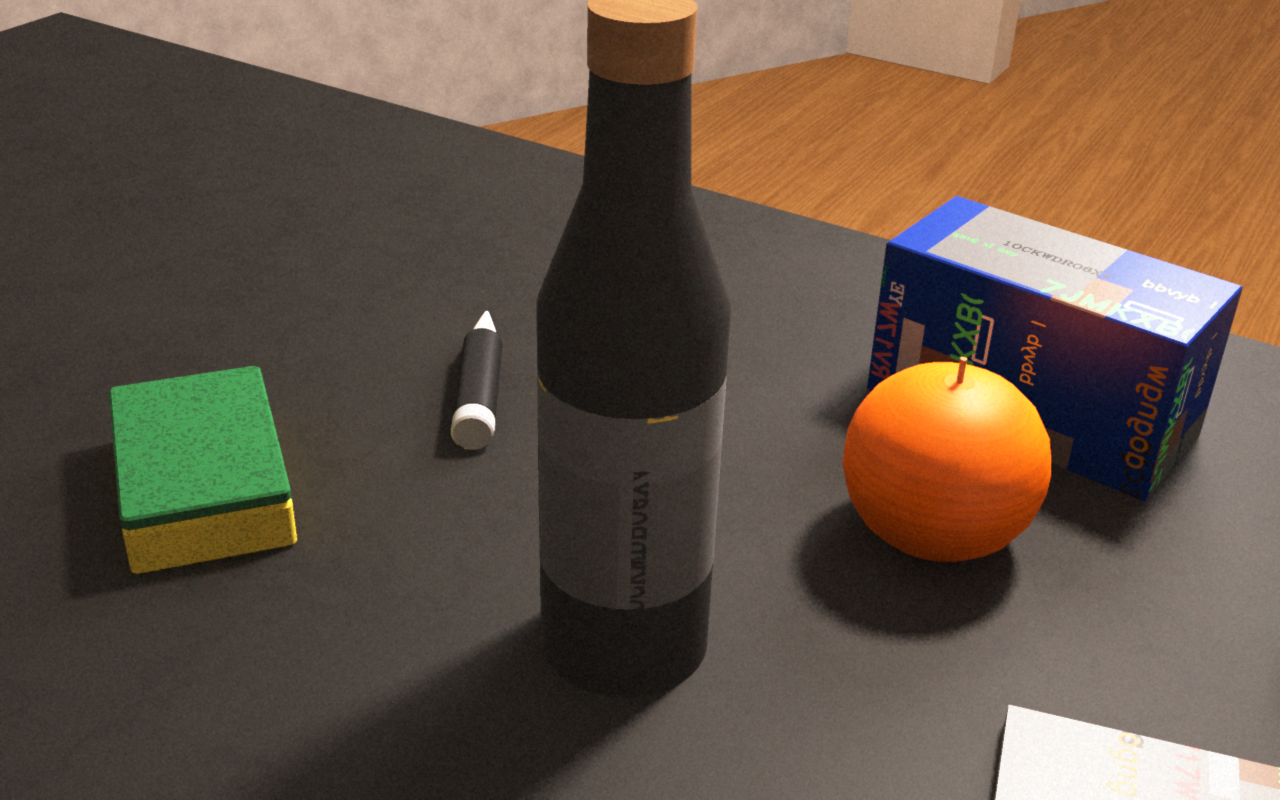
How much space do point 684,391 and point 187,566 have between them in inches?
8.94

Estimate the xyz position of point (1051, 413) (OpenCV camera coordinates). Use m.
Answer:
(0.173, 0.006, 0.606)

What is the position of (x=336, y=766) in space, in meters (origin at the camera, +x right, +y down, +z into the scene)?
(-0.098, 0.118, 0.464)

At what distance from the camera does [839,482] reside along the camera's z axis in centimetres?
60.2

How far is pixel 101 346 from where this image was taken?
0.68 metres

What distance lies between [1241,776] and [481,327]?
37.2 centimetres

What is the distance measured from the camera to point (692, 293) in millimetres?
421

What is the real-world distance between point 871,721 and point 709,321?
15.6 centimetres

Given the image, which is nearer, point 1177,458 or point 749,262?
point 1177,458

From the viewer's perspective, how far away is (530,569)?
54.9 centimetres

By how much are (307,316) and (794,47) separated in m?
3.03

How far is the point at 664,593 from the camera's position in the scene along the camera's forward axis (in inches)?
18.56

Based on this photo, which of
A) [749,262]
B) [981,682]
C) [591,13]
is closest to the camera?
[591,13]

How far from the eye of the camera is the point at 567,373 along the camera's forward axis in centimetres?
43.1

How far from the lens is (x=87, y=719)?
478mm

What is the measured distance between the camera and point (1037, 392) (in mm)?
606
